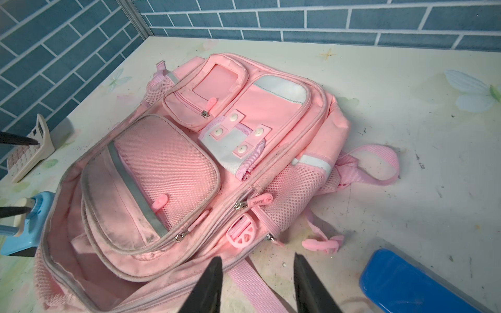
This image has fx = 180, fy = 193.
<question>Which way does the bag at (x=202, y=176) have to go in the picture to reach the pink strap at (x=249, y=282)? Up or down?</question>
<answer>down</answer>
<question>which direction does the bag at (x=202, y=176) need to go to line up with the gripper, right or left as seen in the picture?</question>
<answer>right</answer>
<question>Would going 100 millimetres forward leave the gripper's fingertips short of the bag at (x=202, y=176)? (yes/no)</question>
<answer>yes</answer>
